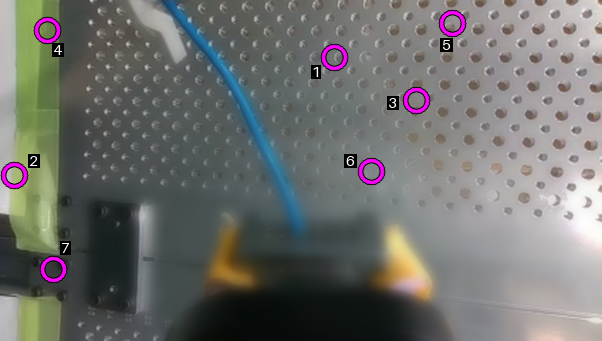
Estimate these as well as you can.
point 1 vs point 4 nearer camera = point 1
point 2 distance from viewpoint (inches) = 16
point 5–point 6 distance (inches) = 5
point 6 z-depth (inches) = 13
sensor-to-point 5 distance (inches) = 12
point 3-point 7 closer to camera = point 3
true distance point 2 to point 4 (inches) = 6
